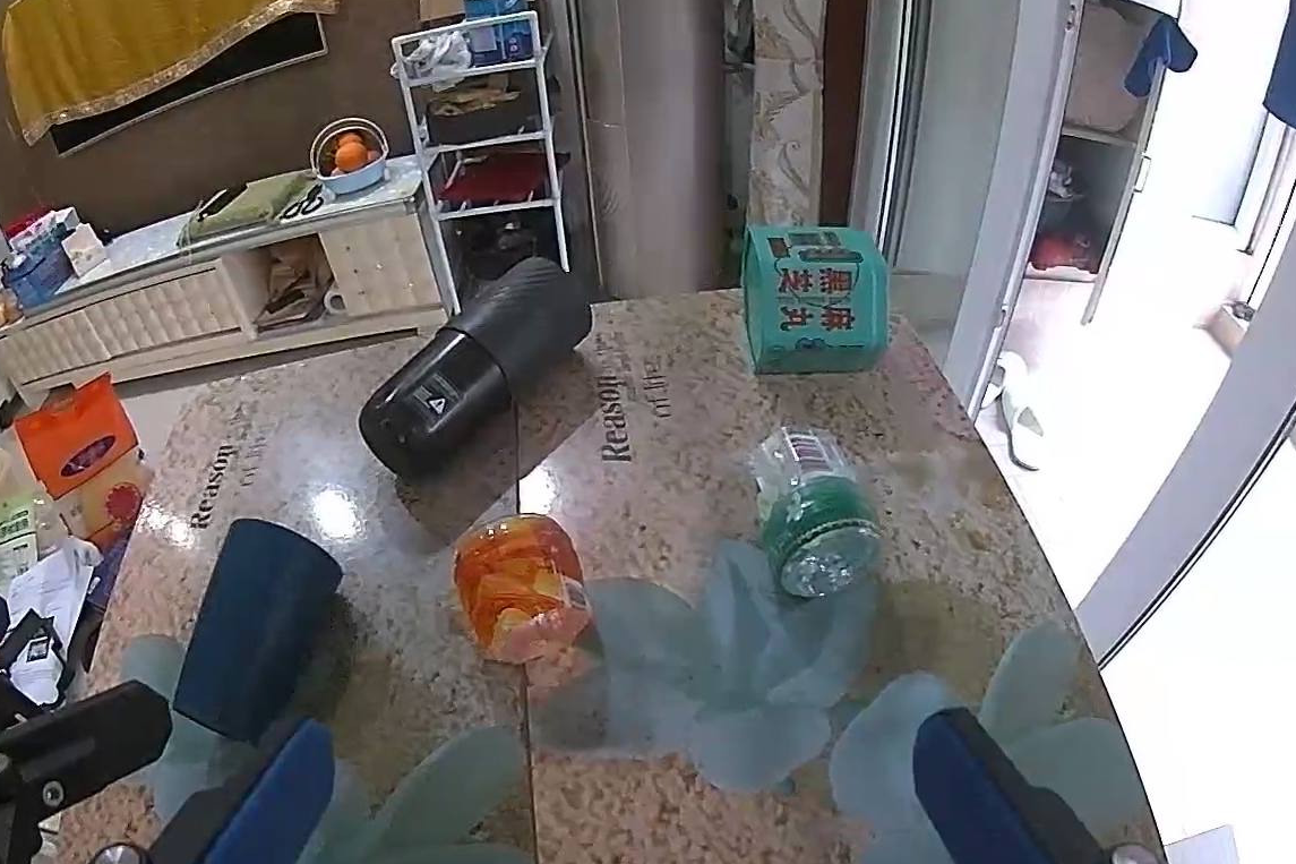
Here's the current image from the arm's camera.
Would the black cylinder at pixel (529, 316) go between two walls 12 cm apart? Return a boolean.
true

